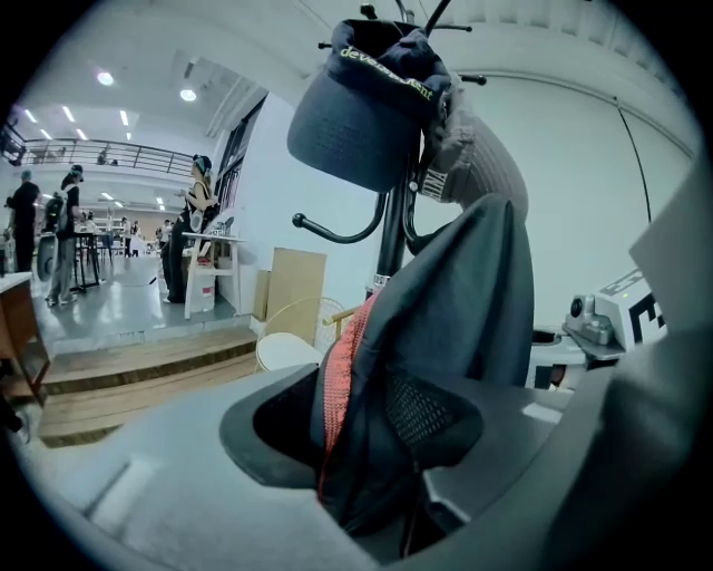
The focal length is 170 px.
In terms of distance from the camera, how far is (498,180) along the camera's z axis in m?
0.12

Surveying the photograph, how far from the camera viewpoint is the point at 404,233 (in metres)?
0.18

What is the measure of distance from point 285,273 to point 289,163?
1060 millimetres

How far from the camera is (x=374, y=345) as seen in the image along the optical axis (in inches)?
3.58

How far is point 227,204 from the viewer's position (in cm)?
301.5

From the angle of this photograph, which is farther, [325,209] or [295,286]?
[295,286]

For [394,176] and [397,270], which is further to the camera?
[397,270]

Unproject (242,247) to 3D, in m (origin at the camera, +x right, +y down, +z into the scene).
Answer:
(-1.387, -0.435, 1.799)

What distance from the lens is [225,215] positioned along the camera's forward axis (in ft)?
4.52

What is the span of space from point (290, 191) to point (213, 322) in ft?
4.49

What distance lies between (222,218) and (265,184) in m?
0.58

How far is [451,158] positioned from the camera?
0.454ft

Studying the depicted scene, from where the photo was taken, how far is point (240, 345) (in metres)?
1.16

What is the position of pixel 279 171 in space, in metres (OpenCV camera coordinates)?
(-0.769, -1.115, 1.413)

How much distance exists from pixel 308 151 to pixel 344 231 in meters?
0.91

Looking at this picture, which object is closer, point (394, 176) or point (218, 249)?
point (394, 176)

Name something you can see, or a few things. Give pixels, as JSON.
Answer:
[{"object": "fabric", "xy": [446, 325]}]

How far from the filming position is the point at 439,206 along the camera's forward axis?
0.86m
